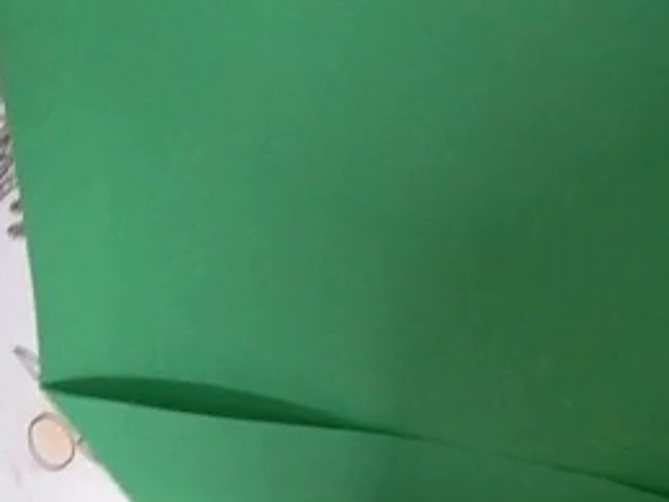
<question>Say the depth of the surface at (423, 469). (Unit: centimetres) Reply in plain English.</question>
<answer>Looking through the camera, the surface at (423, 469) is about 10.3 cm away.</answer>
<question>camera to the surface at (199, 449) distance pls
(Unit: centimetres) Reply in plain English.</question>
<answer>Along the camera's viewing axis, the surface at (199, 449) is 12.2 cm out.</answer>
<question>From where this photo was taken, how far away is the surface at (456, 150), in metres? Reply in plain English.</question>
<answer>From the lens, the surface at (456, 150) is about 0.095 m away.</answer>
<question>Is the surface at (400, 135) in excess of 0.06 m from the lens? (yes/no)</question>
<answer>Yes</answer>
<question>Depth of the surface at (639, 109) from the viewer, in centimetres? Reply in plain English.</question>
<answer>In camera coordinates, the surface at (639, 109) has a depth of 8.5 cm.</answer>
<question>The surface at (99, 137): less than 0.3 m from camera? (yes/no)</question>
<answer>Yes</answer>
